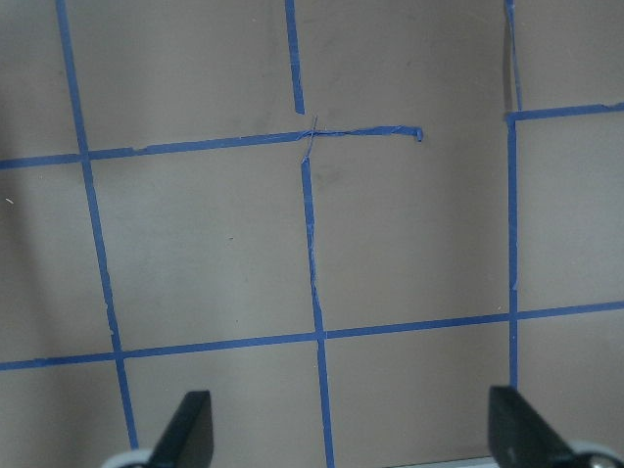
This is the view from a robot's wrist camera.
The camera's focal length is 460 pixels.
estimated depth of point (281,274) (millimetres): 538
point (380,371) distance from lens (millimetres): 563
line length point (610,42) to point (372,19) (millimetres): 267
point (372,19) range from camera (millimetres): 491
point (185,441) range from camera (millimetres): 117
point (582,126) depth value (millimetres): 517
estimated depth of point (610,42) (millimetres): 502
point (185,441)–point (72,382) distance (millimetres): 523
